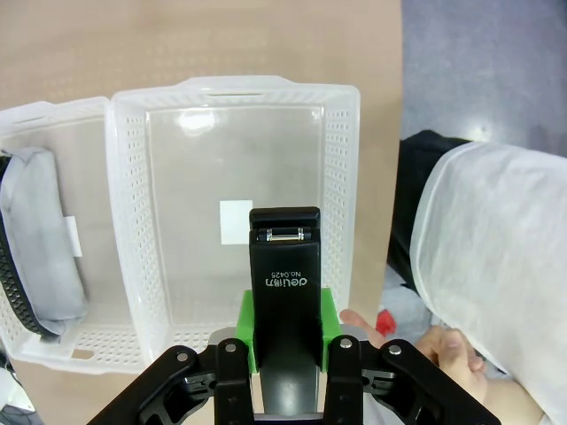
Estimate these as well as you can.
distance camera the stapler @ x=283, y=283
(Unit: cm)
12.7 cm
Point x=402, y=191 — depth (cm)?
54.2 cm
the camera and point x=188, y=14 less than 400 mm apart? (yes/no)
yes
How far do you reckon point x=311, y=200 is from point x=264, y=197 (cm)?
5.2 cm
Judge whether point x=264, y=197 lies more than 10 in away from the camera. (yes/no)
yes
